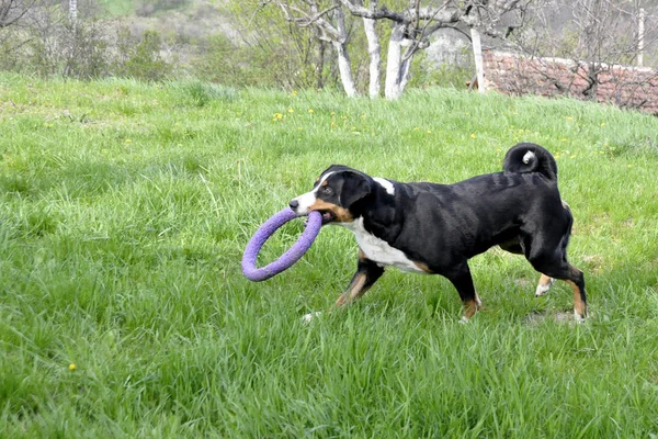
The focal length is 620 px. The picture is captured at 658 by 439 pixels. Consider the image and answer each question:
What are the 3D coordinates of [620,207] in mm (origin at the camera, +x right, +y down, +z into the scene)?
(2651, -105, 5648)

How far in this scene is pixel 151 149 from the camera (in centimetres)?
634

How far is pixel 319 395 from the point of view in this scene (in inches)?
96.9

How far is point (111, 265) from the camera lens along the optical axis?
3.90m

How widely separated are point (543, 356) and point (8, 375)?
247 centimetres

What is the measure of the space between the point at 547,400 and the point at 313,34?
18.3 meters

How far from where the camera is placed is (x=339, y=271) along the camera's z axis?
4.30 metres

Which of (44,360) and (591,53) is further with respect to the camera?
(591,53)

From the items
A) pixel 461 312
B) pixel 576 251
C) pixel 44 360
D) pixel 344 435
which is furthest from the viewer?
pixel 576 251

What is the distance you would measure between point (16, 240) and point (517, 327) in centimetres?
317

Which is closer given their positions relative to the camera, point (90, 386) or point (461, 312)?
point (90, 386)

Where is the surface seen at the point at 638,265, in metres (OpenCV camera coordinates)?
(2.31, 0.34, 4.62)

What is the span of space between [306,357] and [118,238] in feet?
6.60

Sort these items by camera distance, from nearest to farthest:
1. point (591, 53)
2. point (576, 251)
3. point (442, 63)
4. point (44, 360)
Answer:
point (44, 360)
point (576, 251)
point (591, 53)
point (442, 63)

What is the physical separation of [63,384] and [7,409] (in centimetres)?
30

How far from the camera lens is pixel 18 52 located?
65.2ft

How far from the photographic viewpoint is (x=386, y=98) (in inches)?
413

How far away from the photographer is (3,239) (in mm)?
3986

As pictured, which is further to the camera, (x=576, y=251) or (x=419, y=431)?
(x=576, y=251)

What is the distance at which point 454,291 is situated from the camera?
13.3ft

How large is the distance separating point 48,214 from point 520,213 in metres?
3.22

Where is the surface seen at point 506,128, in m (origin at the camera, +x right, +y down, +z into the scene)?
(2.38, -1.22, 8.34)

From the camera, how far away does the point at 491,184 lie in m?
3.84
